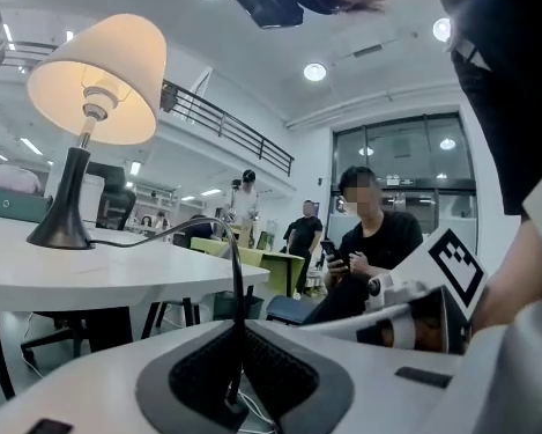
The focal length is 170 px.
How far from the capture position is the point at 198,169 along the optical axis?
3.831 meters

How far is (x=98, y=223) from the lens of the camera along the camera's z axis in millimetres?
752

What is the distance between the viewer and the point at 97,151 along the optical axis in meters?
2.440

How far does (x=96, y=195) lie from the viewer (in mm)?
397

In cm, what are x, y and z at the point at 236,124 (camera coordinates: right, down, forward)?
(-77.0, -226.6, 398.3)

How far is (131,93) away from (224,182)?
4492 millimetres

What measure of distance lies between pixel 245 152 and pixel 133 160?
8.730 feet

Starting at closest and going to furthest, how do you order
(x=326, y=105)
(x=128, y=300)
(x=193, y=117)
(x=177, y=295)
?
(x=128, y=300) → (x=177, y=295) → (x=193, y=117) → (x=326, y=105)

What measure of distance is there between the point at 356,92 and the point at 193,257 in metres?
5.476

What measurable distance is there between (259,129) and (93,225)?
4749 millimetres

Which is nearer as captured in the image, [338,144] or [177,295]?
[177,295]

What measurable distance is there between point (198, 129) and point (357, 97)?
397.6cm

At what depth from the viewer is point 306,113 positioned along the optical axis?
16.427 ft

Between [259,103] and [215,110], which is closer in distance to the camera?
[215,110]

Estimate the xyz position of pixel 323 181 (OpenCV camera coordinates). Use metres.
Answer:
(1.386, -0.956, 4.675)

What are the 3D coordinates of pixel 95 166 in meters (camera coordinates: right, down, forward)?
(-1.089, -0.369, 0.763)

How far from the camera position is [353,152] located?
4552mm

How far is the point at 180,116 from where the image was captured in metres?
3.010

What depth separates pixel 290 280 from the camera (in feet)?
4.984

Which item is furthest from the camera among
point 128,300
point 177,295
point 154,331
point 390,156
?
point 390,156

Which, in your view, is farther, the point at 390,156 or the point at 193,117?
the point at 390,156

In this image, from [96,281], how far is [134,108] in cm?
27.4

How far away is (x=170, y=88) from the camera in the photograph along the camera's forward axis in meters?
2.785
